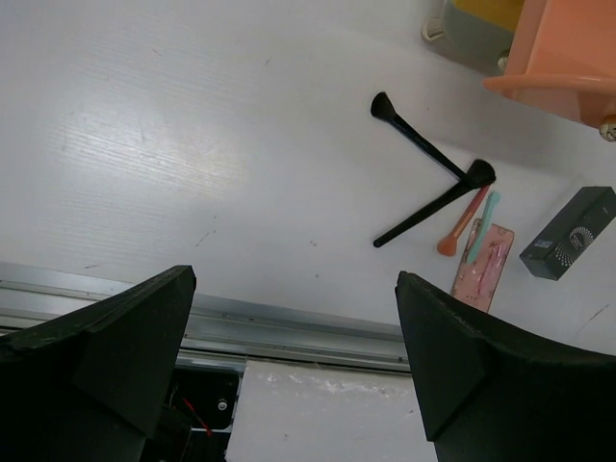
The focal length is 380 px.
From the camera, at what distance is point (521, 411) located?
63 mm

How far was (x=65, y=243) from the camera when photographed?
0.392m

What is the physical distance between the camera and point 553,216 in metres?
0.543

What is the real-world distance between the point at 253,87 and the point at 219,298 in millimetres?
244

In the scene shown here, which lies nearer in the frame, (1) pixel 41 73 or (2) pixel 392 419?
(1) pixel 41 73

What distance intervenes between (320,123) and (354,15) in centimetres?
13.2

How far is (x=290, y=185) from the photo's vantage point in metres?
0.443

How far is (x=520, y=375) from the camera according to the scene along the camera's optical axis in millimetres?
63

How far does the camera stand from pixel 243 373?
0.448m

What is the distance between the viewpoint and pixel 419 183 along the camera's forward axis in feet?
1.585

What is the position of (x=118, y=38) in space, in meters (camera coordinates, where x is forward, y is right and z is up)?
(0.382, -0.193, 0.201)

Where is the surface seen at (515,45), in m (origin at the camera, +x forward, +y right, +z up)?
(0.293, 0.163, 0.148)

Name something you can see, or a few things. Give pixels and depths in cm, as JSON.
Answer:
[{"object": "dark grey case", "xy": [569, 234], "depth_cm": 50.6}, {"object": "pink palette", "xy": [484, 269], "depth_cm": 52.3}, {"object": "orange-pink stick", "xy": [462, 223], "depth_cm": 50.0}]

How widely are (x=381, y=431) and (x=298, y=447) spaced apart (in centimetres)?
11.5

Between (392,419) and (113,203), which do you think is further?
(392,419)

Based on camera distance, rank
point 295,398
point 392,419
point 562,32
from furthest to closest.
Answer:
point 392,419, point 295,398, point 562,32

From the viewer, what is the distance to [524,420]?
0.208 feet

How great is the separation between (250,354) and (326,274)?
136mm
